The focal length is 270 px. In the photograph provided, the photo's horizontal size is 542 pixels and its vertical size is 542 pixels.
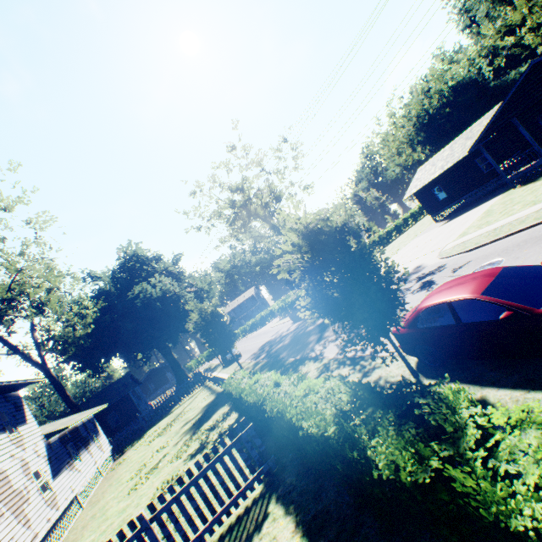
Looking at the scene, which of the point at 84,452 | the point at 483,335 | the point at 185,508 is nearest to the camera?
the point at 483,335

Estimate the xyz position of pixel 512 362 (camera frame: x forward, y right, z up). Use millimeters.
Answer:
(5379, 4799, -1807)

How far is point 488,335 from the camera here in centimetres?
534

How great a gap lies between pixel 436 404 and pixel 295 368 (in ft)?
37.2

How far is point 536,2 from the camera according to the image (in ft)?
124

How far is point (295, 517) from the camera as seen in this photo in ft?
17.8

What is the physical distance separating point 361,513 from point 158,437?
21394mm

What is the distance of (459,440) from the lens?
2631 millimetres

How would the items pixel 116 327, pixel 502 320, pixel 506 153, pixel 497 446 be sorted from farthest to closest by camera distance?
pixel 116 327 > pixel 506 153 > pixel 502 320 > pixel 497 446

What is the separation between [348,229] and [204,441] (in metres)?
12.5

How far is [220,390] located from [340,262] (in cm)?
1918

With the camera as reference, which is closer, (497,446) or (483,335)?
(497,446)

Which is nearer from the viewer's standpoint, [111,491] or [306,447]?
[306,447]

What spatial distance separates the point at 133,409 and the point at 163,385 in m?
47.6

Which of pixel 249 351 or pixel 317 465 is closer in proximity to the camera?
pixel 317 465

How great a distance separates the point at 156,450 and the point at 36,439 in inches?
262

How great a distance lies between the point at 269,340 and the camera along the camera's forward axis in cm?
3078

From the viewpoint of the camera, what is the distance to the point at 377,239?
6.75 m

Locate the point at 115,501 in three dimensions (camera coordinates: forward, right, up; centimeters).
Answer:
(1349, -774, -1149)

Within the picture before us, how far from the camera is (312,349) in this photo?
16.0 metres

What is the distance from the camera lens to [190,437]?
15.4 metres

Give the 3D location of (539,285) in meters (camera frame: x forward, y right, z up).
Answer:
(5.01, 4.97, -0.27)

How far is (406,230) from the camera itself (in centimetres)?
4834
